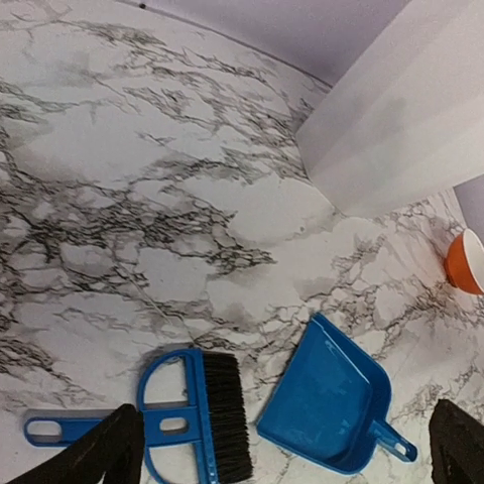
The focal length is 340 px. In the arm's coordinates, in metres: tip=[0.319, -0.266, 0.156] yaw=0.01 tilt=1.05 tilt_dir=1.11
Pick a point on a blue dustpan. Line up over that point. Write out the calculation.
Blue dustpan: at (327, 410)
Spot straight below the gripper: (150, 407)
Offset right in the image ≈ 0.160 m
Offset up in the image ≈ -0.001 m
Image right, in the arm's axes = (cos(yaw), sin(yaw)) = (cos(0.01), sin(0.01)) = (1.000, 0.010)
Image up, in the arm's axes = (-sin(yaw), cos(yaw)) = (-0.010, 1.000)
Move = offset right × image right + offset up × image up = 0.160 × (1.000, 0.010) + (-0.001) × (-0.010, 1.000) = (0.160, 0.001) m
New position = tip + move = (0.319, -0.266) + (0.160, 0.001) = (0.479, -0.265) m
Length of the move = √(0.160² + 0.001²) = 0.160 m
Lined up before moving (within 0.02 m)? 0.160 ≥ 0.02, so no
